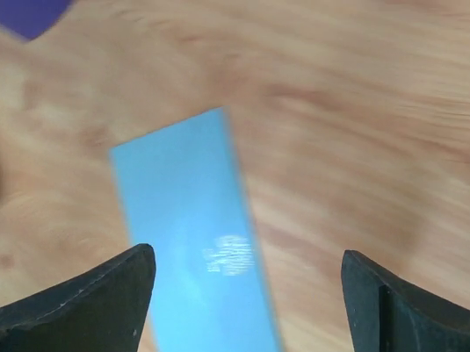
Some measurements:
Input: How far from the tips of my gripper is the purple stand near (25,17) (centimeters)? Roughly is fine. Say it as you would aloud.
Output: thirty-two centimetres
